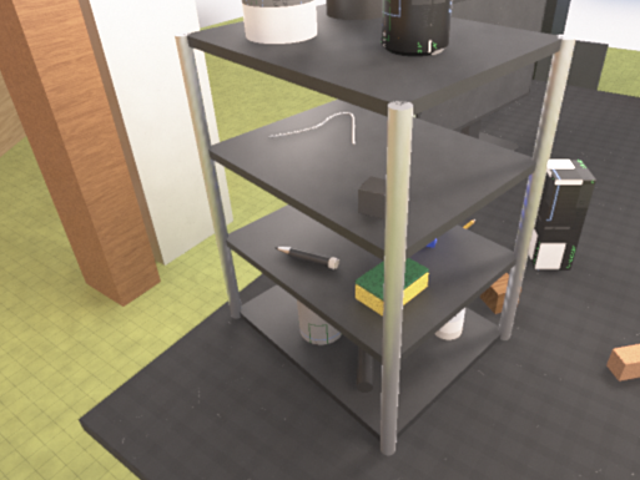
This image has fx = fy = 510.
1. Please report the distance between the lens and the box at column 634, row 362. Roughly is fine.
29 in
2. The marker at column 310, row 257 — depth? Roughly is fine.
30 in
3. Ranking the spot at pixel column 31, row 137 and the jar at column 417, row 0 by distance from the camera, which comes out farther?
The spot at pixel column 31, row 137
